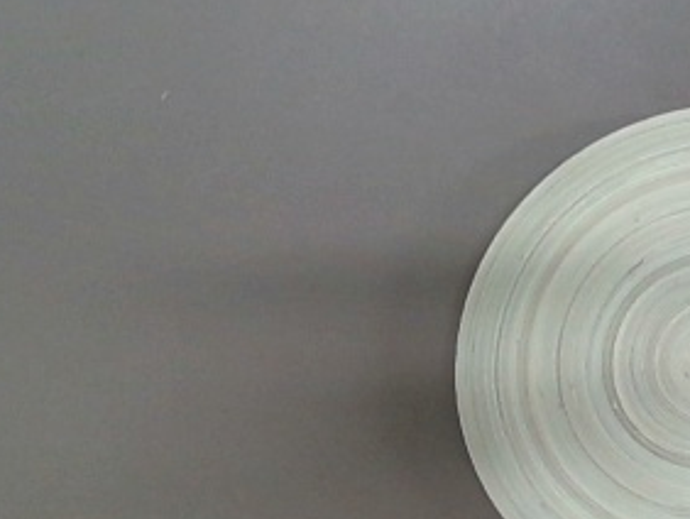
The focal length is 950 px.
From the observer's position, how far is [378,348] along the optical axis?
0.56 meters

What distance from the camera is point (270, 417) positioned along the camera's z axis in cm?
58.0

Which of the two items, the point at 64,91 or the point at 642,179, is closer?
the point at 642,179

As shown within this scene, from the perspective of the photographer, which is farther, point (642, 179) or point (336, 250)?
point (336, 250)

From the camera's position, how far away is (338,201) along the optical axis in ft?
1.79

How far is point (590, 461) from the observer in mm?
532

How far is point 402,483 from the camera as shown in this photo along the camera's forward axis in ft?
1.88

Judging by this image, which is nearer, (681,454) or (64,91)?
(681,454)

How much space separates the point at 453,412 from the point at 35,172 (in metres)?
0.28

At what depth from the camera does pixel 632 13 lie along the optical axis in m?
0.50

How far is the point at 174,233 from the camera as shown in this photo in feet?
1.86

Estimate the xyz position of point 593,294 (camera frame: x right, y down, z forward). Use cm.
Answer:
(13.8, 2.0, 51.5)

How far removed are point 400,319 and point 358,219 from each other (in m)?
0.06

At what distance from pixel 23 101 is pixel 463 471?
12.92 inches

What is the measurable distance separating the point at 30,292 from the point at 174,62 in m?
0.16

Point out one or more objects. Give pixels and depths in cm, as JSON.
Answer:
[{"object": "round beige plate", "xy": [661, 348], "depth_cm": 51.9}]

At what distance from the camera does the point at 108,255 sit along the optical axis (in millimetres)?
578

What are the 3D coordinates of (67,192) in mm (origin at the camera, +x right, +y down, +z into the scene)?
(-154, -39, 574)
